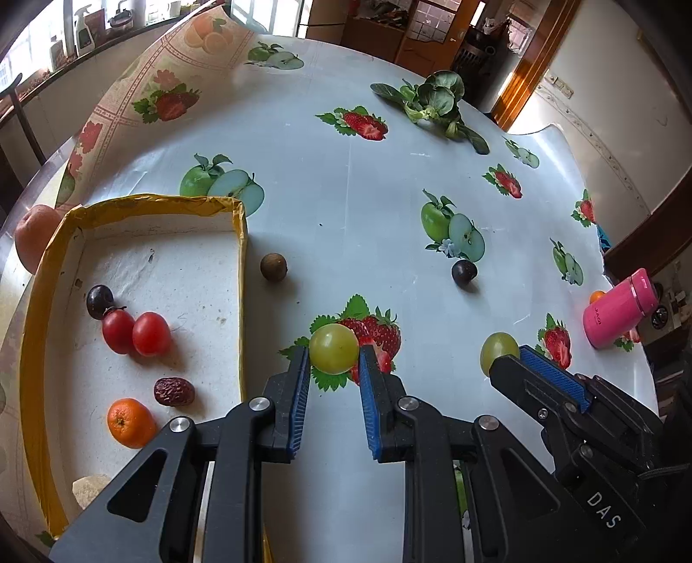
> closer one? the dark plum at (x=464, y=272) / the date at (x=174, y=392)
The date
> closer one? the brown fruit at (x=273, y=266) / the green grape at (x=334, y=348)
The green grape
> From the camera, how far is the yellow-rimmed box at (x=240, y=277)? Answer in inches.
6 in
